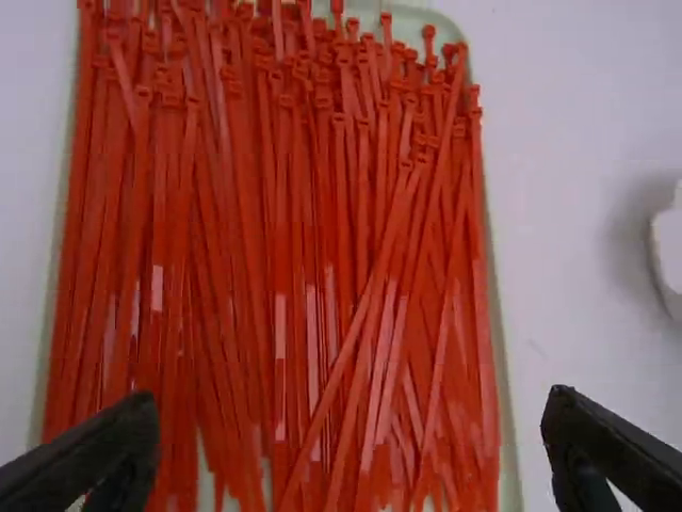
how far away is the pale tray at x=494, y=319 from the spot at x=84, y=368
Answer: about 0.244 m
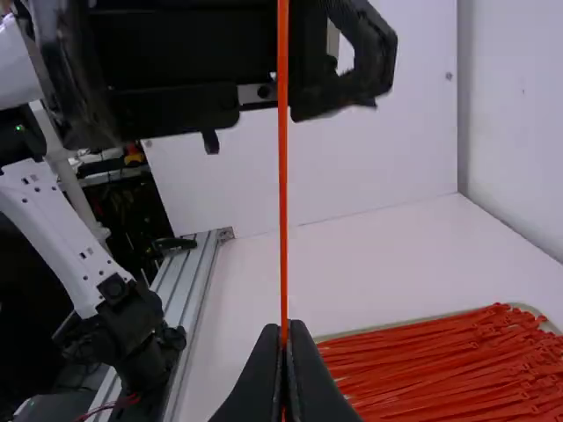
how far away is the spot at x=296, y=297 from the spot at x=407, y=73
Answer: about 0.574 m
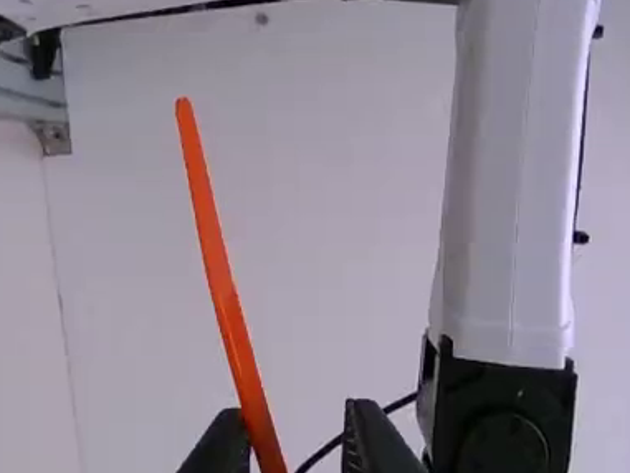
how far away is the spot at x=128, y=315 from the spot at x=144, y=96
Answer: about 0.276 m
